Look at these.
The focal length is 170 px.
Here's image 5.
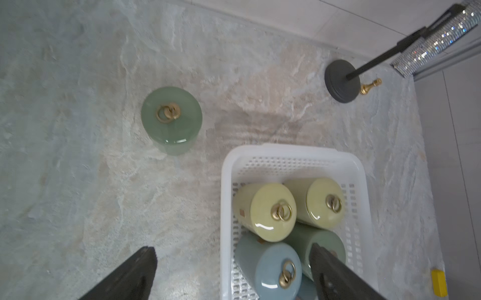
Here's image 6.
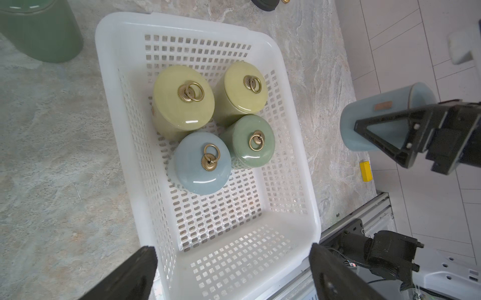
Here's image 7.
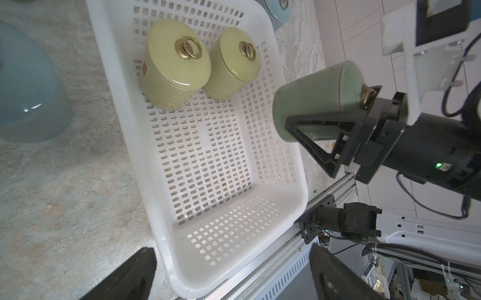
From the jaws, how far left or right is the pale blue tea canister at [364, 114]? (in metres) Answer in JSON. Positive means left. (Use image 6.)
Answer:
{"left_m": -0.20}
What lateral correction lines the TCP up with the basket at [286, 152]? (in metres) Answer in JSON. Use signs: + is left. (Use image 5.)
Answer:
{"left_m": -0.08}
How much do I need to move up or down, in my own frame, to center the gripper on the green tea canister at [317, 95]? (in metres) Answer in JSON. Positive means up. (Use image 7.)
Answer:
{"up_m": 0.06}
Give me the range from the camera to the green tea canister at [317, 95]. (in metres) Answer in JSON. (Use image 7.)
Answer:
{"estimate_m": 0.19}
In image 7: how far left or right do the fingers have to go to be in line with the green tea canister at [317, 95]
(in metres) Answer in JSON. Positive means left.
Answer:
{"left_m": -0.10}
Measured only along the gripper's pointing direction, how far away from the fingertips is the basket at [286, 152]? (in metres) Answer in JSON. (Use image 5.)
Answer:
{"estimate_m": 0.17}
